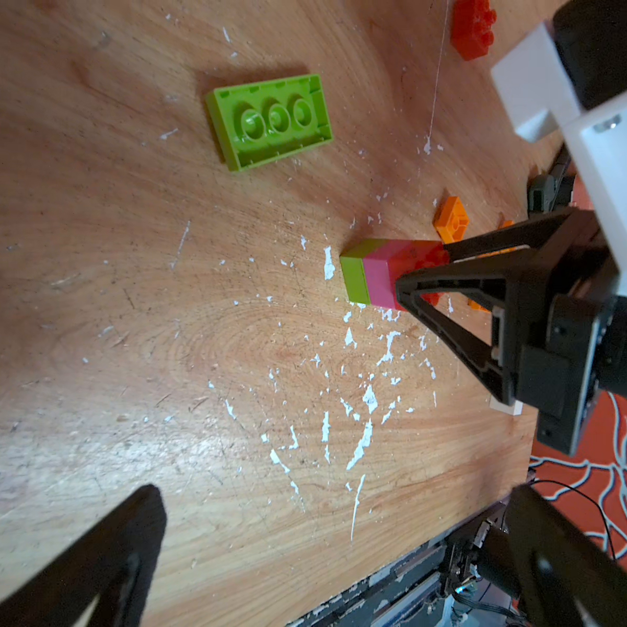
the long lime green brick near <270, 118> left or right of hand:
left
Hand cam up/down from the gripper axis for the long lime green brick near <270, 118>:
up
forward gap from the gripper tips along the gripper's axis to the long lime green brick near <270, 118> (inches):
5.0
